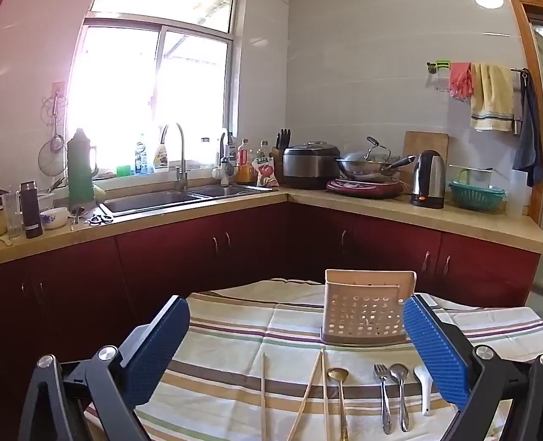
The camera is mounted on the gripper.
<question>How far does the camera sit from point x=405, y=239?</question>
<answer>About 0.829 m.</answer>
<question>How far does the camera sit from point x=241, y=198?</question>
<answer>About 1.069 m.</answer>
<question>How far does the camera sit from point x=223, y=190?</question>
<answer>About 1.389 m.</answer>
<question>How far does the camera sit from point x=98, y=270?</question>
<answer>About 0.671 m.</answer>
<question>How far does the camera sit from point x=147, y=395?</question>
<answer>About 0.070 m.</answer>
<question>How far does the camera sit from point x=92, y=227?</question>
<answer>About 0.635 m.</answer>
